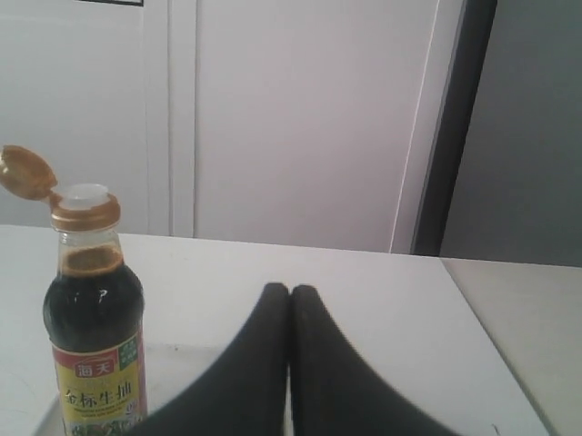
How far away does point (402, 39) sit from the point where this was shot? 1012 mm
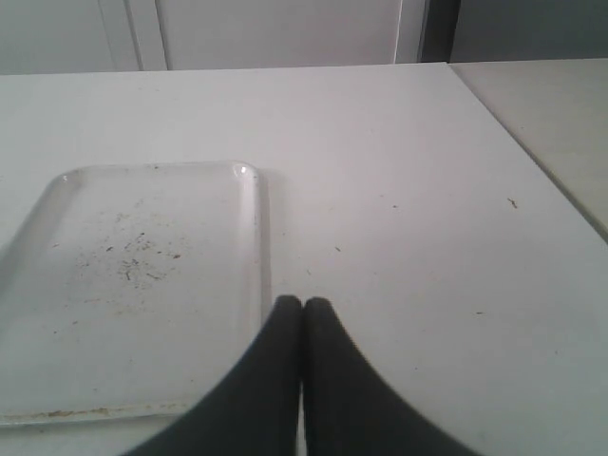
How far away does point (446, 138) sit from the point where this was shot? 512 mm
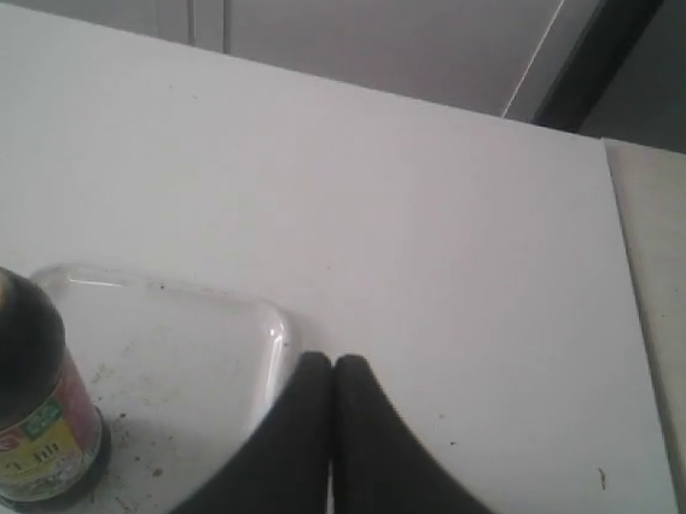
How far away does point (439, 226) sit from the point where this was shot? 524 mm
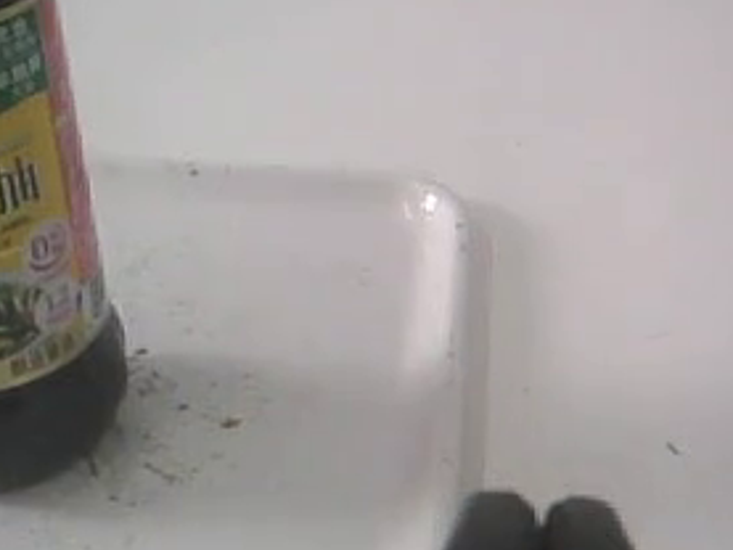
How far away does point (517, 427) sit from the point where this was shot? 375 mm
